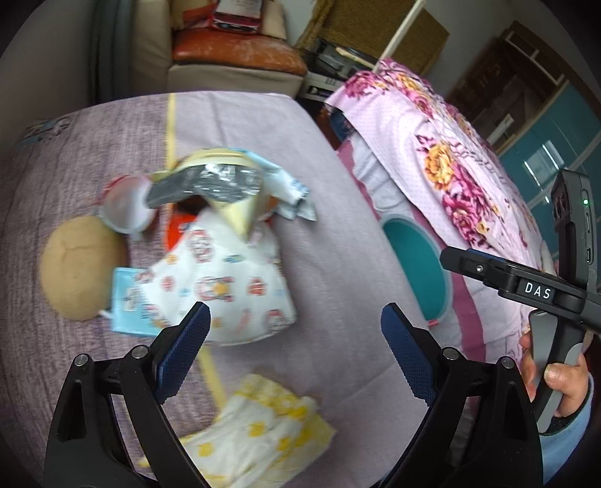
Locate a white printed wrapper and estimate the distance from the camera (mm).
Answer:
(225, 285), 151 mm

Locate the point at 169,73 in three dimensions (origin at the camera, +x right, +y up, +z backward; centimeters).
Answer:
(-51.3, 71.0, -65.5)

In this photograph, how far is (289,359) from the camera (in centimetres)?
18.4

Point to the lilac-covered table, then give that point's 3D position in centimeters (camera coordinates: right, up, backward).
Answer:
(338,240), at (5.3, 0.5, -26.9)

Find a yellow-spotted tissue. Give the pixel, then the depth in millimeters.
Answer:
[259, 424], 139 millimeters

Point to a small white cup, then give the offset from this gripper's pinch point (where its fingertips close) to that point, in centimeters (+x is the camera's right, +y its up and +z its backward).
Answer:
(126,210), offset (-16.2, 6.8, -4.9)

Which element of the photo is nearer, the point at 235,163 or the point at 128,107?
the point at 235,163

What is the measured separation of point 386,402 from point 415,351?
0.183 meters

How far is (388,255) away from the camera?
0.290 metres

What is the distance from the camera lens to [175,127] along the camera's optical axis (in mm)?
257

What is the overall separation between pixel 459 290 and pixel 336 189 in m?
0.403

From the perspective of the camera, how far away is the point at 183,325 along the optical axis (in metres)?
0.085

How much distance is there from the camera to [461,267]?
0.142 meters

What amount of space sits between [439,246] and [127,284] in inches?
22.53

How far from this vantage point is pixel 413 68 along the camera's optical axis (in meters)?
1.390

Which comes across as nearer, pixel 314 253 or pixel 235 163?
pixel 235 163

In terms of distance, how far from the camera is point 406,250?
1.665 ft

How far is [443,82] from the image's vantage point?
1.807 meters

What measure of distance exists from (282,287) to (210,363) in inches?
3.44

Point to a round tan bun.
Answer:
[81, 270]

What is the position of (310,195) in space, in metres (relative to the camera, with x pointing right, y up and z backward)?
(0.021, 0.062, -0.287)

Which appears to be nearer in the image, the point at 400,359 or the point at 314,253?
the point at 400,359

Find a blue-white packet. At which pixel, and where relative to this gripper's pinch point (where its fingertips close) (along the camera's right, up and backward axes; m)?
[289, 192], offset (-0.004, 0.088, -0.098)
